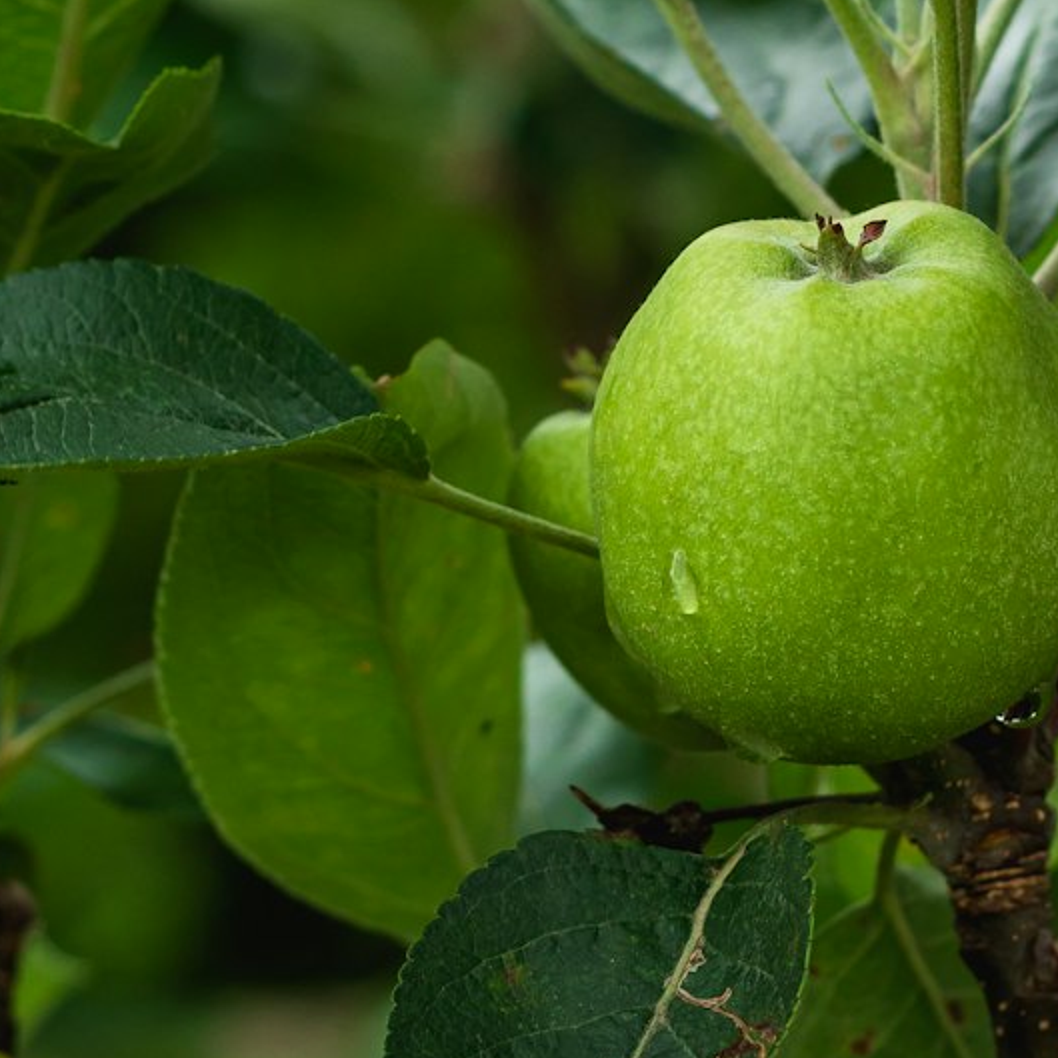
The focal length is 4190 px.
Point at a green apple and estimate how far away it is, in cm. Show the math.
Location: (845, 483)
Edges: (833, 759), (869, 213)
Size in the image = √((869 - 833)² + (759 - 213)²) = 547 px
Physical size ≈ 5.6 cm
Depth = focal length · physical size / size in the image = 4190 · 5.6 / 547 = 42.9 cm
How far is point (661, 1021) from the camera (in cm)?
44.4
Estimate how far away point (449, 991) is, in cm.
44.7
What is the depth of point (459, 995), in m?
0.45
